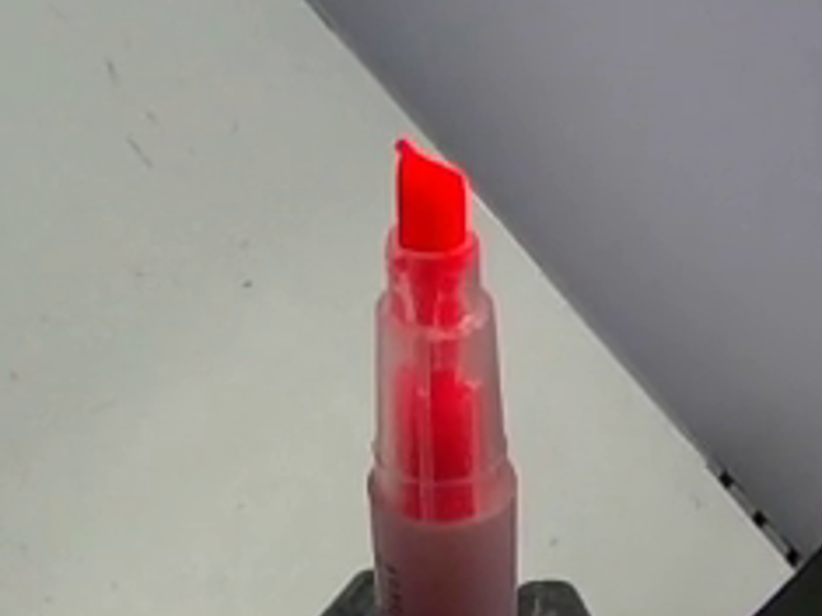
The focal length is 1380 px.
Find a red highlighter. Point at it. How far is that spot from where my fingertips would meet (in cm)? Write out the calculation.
Where the fingertips would meet: pixel (466, 609), depth ≈ 14.9 cm
Red highlighter: pixel (445, 491), depth ≈ 9.9 cm
Ahead = object depth - fingertip depth = 9.9 - 14.9 = -5.0 cm
Right of the fingertips ≈ 0.0 cm
Down from the fingertips ≈ -1.4 cm
Total distance = √(ahead² + right² + down²) = √((-5.0)² + 0.0² + (-1.4)²) = 5.2 cm
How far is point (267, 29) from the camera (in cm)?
67.1
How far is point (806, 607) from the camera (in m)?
0.175
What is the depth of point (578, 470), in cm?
65.6
